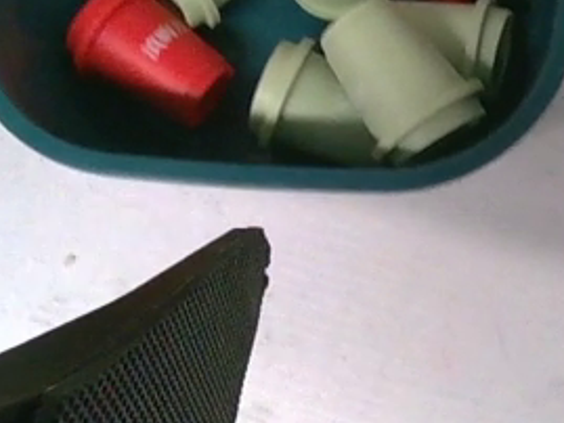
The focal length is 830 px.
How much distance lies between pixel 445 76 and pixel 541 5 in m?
0.035

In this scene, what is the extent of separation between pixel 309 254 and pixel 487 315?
0.060 m

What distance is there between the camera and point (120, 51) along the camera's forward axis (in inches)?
10.06

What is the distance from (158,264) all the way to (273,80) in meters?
0.076

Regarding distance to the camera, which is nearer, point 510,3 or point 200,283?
point 200,283

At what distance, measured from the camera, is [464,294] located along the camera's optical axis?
0.838 ft

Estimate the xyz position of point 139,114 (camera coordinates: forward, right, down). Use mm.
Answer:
(273, -44, -31)

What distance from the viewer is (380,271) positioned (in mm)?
262

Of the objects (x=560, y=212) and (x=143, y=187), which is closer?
(x=560, y=212)

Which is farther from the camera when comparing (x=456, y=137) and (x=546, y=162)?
(x=546, y=162)

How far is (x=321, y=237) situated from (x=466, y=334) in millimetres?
55

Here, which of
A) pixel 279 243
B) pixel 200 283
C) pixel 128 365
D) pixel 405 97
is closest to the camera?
pixel 128 365

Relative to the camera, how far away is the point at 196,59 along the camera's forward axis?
0.255 m

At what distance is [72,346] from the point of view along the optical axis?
3.81 inches

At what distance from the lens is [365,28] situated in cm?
22.5

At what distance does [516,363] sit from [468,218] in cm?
4.7

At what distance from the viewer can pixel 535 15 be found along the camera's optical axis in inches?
8.97

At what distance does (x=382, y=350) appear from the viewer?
259 millimetres

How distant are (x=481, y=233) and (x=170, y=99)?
10.4 centimetres

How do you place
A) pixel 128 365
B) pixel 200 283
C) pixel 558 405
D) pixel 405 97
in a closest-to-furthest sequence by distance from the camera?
pixel 128 365, pixel 200 283, pixel 405 97, pixel 558 405

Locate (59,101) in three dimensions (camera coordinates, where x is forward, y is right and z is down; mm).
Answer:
(251, -63, -32)

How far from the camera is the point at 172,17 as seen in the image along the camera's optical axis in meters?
0.262

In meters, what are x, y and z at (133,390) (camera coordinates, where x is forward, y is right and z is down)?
(0.093, -0.015, 0.019)
